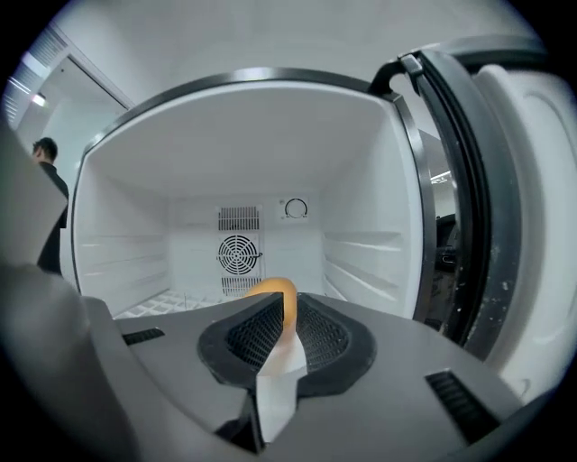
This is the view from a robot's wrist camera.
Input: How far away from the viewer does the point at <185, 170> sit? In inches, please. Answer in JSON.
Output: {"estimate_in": 6.2}
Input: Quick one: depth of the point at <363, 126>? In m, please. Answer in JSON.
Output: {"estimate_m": 0.094}
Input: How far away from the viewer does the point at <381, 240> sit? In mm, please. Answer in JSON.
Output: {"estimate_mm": 107}
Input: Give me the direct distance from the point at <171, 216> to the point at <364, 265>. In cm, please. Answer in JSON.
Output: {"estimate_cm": 38.4}
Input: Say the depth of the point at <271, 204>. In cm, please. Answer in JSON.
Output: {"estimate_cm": 28.0}
